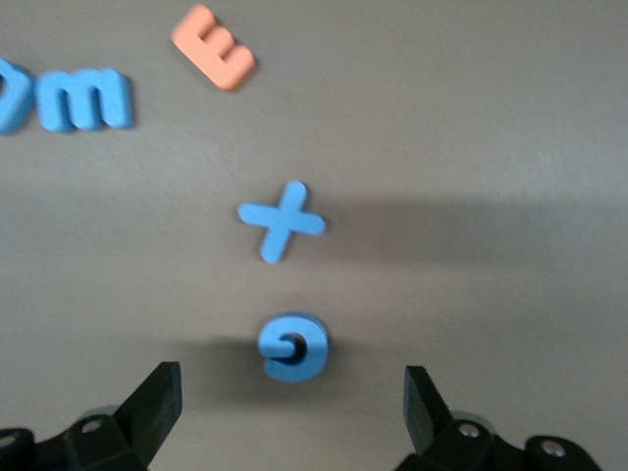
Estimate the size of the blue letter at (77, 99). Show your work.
Real span ≈ 3.9 cm
Edges: (38, 102), (130, 97)
Span in the image = sqrt((130 - 38)^2 + (102 - 97)^2) = 92 px
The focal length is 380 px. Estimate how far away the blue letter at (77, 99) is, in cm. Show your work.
Distance = focal length * real span / span in the image = 380 * 3.9 / 92 = 16.1 cm
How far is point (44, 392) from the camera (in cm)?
18.3
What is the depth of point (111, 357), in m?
0.182
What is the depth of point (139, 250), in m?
0.176
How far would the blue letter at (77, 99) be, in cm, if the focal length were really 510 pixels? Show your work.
Distance = focal length * real span / span in the image = 510 * 3.9 / 92 = 21.6 cm
